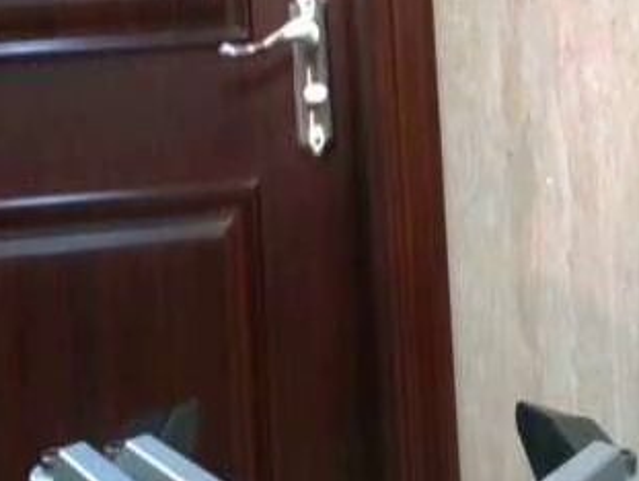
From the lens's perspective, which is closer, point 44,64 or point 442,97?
point 442,97

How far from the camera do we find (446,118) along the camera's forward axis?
70.2cm

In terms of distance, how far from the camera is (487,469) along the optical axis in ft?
2.299

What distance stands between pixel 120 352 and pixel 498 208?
0.440 m

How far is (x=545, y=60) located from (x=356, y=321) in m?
0.303

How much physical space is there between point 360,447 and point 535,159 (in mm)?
314

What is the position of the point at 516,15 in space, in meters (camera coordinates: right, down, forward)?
(0.212, -0.182, 0.708)

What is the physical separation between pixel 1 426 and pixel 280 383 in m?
0.317

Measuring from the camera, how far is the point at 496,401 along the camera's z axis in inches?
27.66

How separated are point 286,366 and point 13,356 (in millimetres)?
309

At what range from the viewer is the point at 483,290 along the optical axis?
70.3 cm

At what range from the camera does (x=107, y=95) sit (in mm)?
774

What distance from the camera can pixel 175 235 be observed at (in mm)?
780

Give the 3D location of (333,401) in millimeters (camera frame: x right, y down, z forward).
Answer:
(18, 140, 791)

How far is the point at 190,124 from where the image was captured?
780 mm

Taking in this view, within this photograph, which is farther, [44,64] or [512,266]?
[44,64]

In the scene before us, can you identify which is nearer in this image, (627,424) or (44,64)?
(627,424)

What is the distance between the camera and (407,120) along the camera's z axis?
0.684 m

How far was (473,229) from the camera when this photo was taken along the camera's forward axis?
2.307 ft

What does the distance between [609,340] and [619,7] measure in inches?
10.63

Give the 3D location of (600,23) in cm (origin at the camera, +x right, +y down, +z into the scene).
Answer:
(30.6, -17.7, 71.4)
